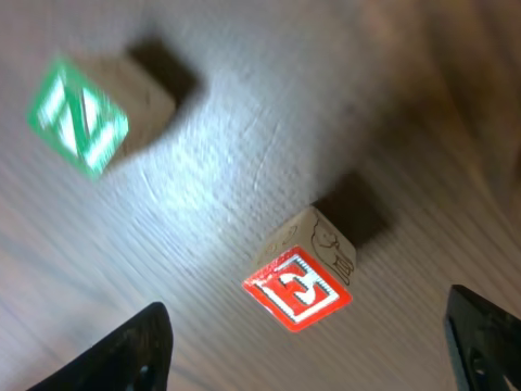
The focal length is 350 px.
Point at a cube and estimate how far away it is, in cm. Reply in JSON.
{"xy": [101, 106], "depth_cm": 11.2}
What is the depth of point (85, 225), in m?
0.175
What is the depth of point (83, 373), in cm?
6.1
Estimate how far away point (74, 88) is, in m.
0.111
